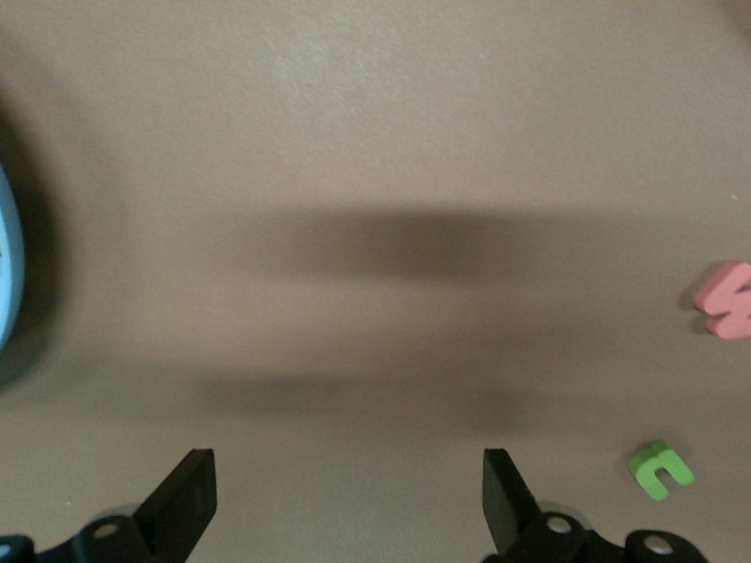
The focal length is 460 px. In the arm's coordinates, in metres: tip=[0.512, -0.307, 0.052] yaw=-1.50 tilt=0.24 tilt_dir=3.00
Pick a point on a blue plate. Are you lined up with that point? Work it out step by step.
Blue plate: at (12, 239)
Going straight down, the gripper lands at: (363, 376)
Error right in the picture ≈ -0.136 m
Error up in the picture ≈ 0.074 m
Picture right, in the arm's axes = (cos(yaw), sin(yaw)) = (cos(-1.50), sin(-1.50)) = (0.071, -0.997)
Picture up, in the arm's axes = (-sin(yaw), cos(yaw)) = (0.997, 0.071)
Move = error right · picture right + error up · picture up = -0.136 · (0.071, -0.997) + 0.074 · (0.997, 0.071) = (0.064, 0.141) m
Target = tip + move = (0.512, -0.307) + (0.064, 0.141) = (0.576, -0.166) m
Distance to move = √(0.064² + 0.141²) = 0.155 m
Lined up (within 0.02 m)? 0.155 ≥ 0.02, so no
